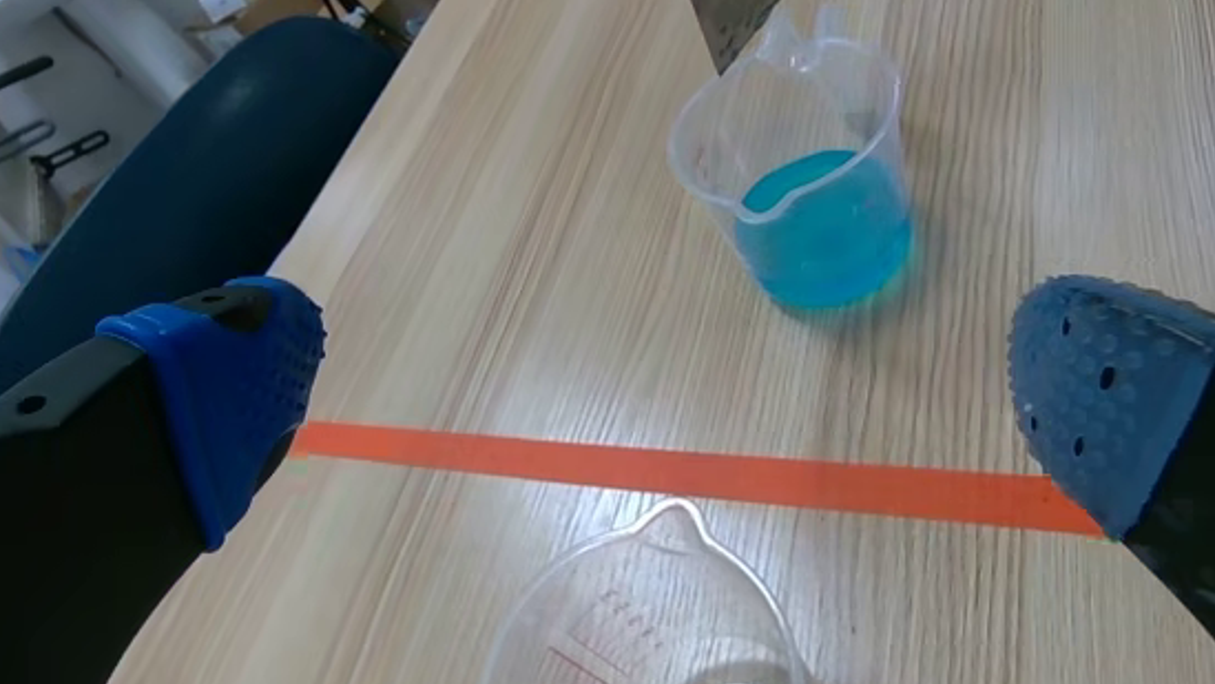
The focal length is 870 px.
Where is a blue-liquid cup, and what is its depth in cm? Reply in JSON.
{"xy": [784, 144], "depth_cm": 40.5}
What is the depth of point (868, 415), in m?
0.342
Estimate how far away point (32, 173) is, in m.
2.245
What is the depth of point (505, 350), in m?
0.455
